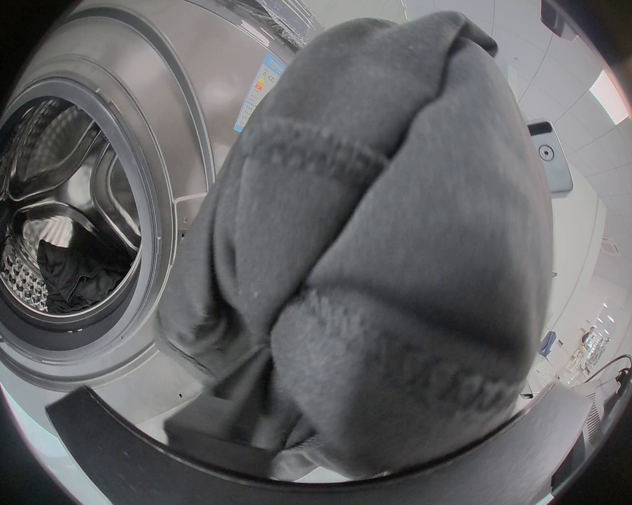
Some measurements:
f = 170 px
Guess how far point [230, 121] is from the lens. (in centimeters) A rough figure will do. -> About 15 cm.
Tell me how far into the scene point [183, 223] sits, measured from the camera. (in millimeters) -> The camera is 170 mm from point [183, 223].
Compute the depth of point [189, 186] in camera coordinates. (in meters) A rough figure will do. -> Somewhere near 0.16 m.
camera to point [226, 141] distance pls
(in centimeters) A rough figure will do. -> It's roughly 16 cm from the lens.
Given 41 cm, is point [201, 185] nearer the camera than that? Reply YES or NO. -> YES.
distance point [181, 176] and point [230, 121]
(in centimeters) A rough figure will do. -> They're about 8 cm apart.
